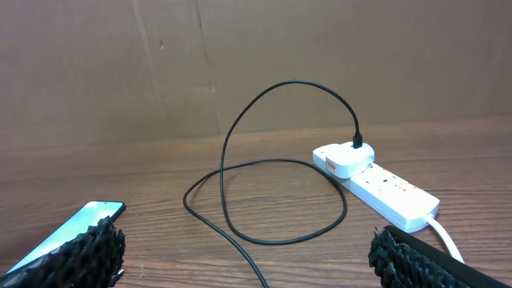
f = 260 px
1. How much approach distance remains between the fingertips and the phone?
The fingertips would come level with the phone after a forward move of 0.263 m.
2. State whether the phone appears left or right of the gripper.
To bring the tool in line with the phone, nudge it left.
